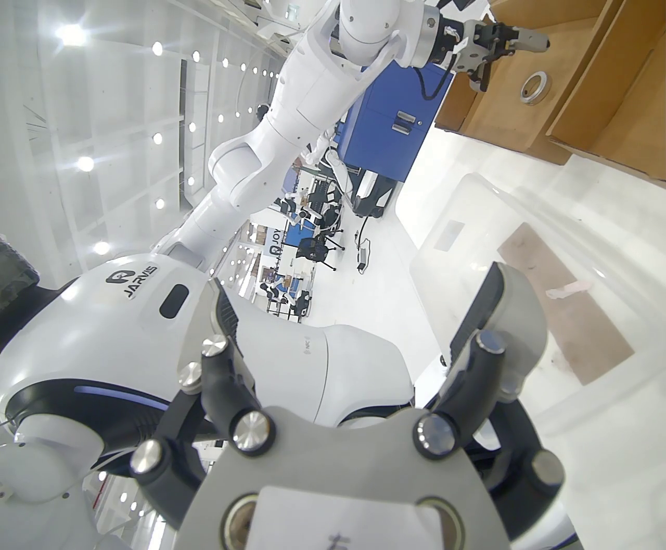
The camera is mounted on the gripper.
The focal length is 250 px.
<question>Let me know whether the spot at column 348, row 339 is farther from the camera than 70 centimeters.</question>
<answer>Nope</answer>
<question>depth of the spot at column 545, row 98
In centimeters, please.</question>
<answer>37.1 centimeters</answer>
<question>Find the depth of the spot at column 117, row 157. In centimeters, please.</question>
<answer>323.8 centimeters</answer>
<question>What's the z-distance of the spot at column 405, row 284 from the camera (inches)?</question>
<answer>80.5 inches</answer>
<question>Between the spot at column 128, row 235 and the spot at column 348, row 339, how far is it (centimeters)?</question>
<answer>489.6 centimeters</answer>
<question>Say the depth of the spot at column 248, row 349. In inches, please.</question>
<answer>15.7 inches</answer>
